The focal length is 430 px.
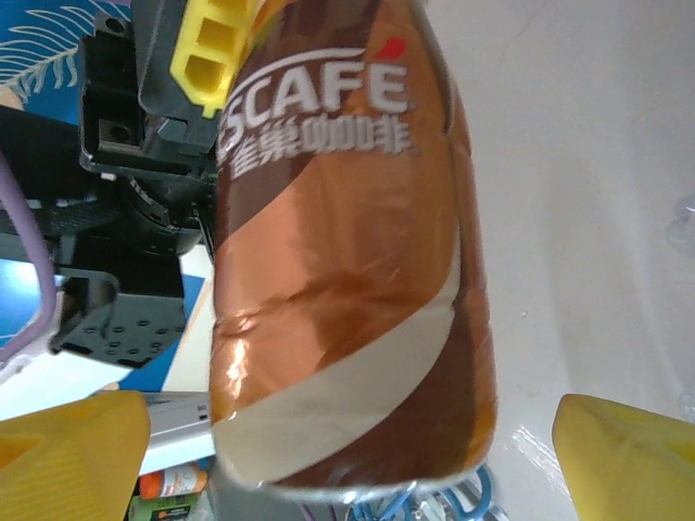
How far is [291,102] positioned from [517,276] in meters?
0.395

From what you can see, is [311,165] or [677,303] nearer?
[311,165]

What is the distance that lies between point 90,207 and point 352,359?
185mm

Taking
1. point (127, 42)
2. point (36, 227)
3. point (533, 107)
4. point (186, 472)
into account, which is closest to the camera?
point (127, 42)

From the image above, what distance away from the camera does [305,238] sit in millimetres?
69

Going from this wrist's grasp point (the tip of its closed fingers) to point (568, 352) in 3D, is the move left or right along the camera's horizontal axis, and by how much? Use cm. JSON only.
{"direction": "right", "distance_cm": 19.4}

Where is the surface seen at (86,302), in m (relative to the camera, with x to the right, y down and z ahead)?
(-0.146, 0.024, 0.238)

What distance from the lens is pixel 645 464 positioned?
67 millimetres

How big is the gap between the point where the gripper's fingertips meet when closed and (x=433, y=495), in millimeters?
409

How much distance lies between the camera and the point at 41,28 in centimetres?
46.9

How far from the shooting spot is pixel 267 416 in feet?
0.230

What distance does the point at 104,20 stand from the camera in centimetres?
15.1

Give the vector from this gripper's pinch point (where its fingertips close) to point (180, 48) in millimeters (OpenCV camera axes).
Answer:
(-46, -91, 20)

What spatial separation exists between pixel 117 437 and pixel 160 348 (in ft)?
0.644

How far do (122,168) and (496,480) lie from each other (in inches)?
15.96

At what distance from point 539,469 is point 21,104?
2.170 feet

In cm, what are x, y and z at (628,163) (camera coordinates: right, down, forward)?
(24.6, -8.5, 36.8)

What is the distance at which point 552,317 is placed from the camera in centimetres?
38.8

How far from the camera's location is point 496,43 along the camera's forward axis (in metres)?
0.506

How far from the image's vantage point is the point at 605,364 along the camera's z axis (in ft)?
1.141

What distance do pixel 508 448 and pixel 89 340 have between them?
1.175 feet

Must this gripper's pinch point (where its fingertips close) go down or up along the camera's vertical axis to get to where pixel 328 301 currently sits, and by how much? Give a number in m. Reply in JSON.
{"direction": "up", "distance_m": 0.027}

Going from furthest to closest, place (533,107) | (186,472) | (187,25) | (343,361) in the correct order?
(186,472)
(533,107)
(187,25)
(343,361)

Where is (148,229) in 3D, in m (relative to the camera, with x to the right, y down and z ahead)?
(-0.100, -0.016, 0.216)

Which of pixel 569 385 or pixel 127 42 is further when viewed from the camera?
pixel 569 385

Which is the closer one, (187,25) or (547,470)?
(187,25)

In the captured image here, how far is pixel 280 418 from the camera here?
0.227 feet
